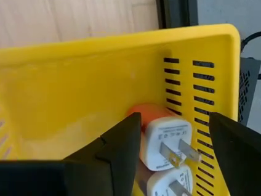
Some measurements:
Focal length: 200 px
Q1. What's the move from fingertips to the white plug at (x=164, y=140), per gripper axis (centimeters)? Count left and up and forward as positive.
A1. 0.6, -1.3, -0.1

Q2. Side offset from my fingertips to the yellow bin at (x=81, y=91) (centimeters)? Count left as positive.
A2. 5.7

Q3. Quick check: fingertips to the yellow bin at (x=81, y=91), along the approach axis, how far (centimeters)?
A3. 1.9

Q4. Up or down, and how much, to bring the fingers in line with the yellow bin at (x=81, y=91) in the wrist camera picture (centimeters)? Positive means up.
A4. 0.9

